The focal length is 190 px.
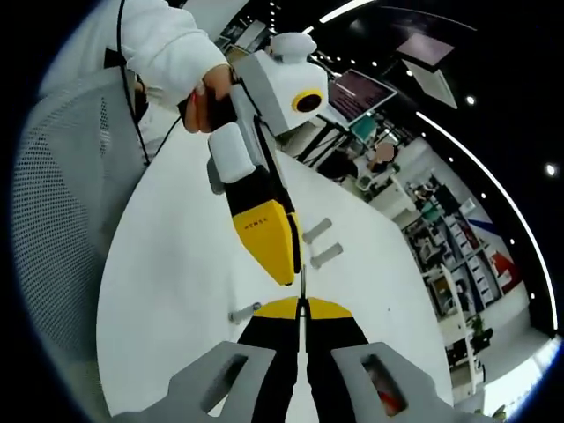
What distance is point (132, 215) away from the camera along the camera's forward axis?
6.94 inches

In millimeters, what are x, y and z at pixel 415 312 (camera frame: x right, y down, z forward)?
(462, 361, 531)

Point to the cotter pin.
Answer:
[301,284]

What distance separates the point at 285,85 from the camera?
0.364ft

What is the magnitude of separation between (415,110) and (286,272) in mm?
1975

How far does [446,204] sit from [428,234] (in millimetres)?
1676

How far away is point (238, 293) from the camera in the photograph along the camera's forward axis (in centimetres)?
22.1

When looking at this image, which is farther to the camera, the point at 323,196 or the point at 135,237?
the point at 323,196

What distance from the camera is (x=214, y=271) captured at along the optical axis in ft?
0.713

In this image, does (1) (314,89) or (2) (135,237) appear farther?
(2) (135,237)

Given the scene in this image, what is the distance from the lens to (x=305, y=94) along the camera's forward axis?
0.407 ft

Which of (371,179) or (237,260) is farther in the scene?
(371,179)

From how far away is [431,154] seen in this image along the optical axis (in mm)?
4455

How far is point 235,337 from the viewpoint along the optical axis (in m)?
0.180

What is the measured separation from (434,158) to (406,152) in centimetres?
94.1

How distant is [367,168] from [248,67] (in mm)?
2518

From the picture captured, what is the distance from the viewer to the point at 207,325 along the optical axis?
169 mm

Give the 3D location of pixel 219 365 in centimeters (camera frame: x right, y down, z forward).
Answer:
(-2.4, 4.9, 4.4)
